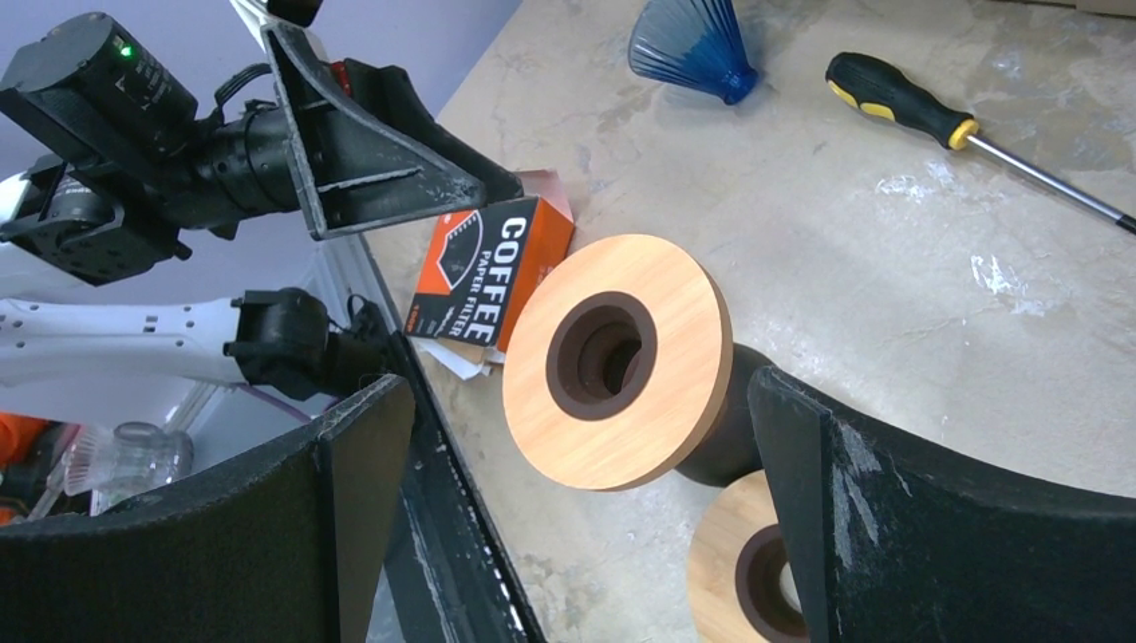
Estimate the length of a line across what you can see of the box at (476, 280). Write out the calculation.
Actual size ≈ 18.2 cm
Opposite edges: (433, 354), (540, 172)
Size in the image = √((540 − 433)² + (354 − 172)²) = 211 px
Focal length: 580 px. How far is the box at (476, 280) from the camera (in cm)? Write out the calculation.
Distance from the camera = focal length × actual size / size in the image = 580 × 18.2 / 211 = 50.0 cm
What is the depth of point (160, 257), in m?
0.356
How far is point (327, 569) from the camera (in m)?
0.100
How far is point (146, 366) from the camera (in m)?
0.487
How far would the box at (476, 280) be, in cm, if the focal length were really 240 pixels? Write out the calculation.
Distance from the camera = focal length × actual size / size in the image = 240 × 18.2 / 211 = 20.7 cm
